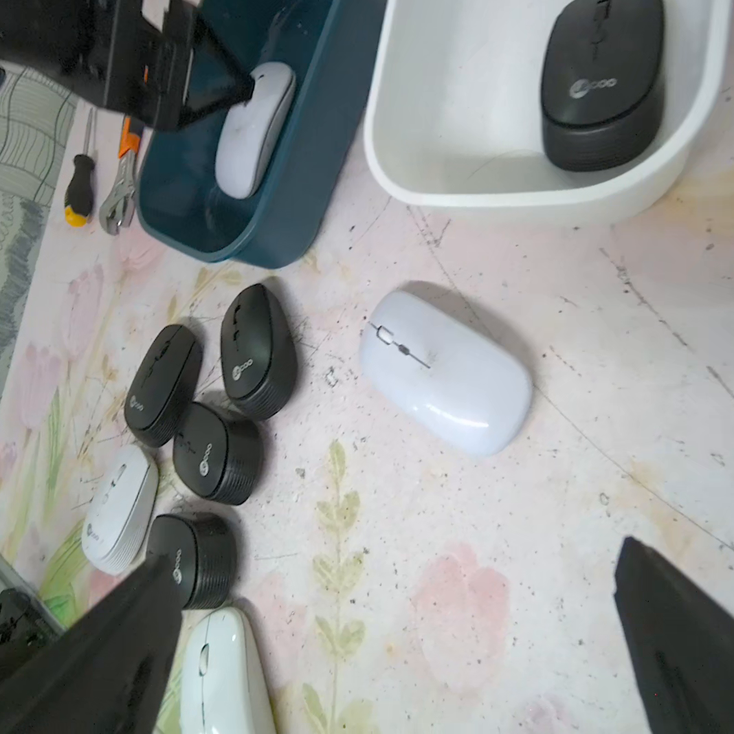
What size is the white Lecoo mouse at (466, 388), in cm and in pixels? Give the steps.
True size ~ 10.7 cm
Opposite edges: (365, 325), (521, 423)
Size in pixels = sqrt((521 - 365)**2 + (423 - 325)**2) = 184 px
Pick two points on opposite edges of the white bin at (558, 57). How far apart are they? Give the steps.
True size ~ 16.6 cm
Opposite edges: (381, 41), (721, 73)
Size in pixels = sqrt((721 - 381)**2 + (73 - 41)**2) = 342 px
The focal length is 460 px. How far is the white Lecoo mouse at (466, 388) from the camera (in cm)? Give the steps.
Distance from the camera = focal length * true size / size in pixels = 460 * 10.7 / 184 = 26.8 cm
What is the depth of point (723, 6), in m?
0.17
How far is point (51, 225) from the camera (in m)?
0.61
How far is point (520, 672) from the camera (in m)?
0.23
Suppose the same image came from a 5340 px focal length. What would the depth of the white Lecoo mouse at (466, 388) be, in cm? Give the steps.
Distance from the camera = focal length * true size / size in pixels = 5340 * 10.7 / 184 = 310.5 cm
